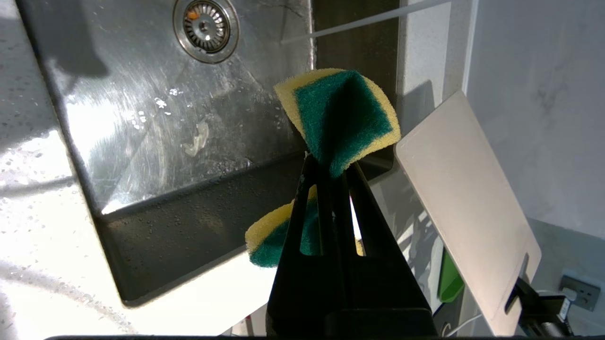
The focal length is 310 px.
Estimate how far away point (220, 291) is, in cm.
37.5
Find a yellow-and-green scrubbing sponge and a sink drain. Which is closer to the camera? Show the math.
Yellow-and-green scrubbing sponge: pixel (339, 109), depth ≈ 12.0 cm
Sink drain: pixel (206, 26), depth ≈ 50.9 cm
Depths: 12.0 < 50.9
Closer to the camera: yellow-and-green scrubbing sponge
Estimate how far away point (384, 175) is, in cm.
58.5
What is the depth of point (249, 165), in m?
0.615
